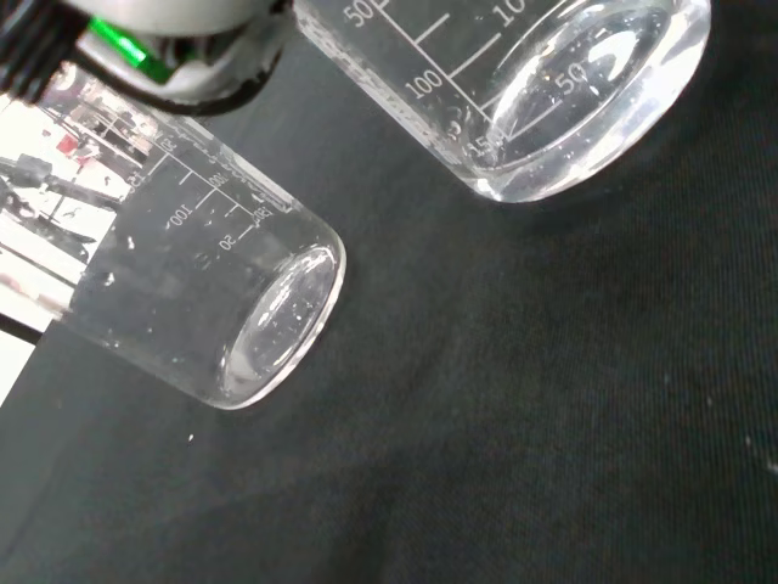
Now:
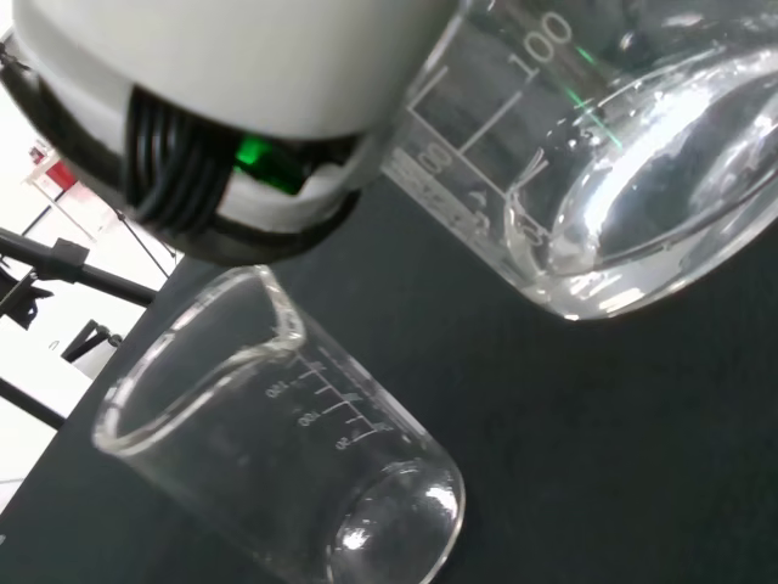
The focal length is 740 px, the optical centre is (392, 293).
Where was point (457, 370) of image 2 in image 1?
[356, 155]
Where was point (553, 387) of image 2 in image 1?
hidden
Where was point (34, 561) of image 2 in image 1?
[5, 449]
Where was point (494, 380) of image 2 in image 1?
[386, 150]
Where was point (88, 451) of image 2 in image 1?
[56, 344]
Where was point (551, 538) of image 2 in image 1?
[419, 272]
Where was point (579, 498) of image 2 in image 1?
[448, 225]
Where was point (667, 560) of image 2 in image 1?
[524, 250]
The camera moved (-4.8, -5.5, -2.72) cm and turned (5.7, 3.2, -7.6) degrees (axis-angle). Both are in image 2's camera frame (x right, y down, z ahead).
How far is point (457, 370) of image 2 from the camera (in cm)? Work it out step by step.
In image 1: (356, 155)
Lens distortion: small
Without the rotation = (356, 155) rotated by (-5.7, -3.2, 7.6) degrees = (329, 223)
Disparity in y = 223 - 370 = -147 px
Pixels from centre = 223 - 293 = -70 px
Depth = (focal length · move down - pixels from centre · move ahead) / disparity = (740 · (-5.5) - (-70) · (-2.72)) / (-147) = (-4070 - 190.4) / (-147) = -4260.4 / (-147) = 29.0 cm
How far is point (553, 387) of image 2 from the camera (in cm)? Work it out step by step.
In image 1: hidden, so can't triangulate
Depth ≈ 24.9 cm
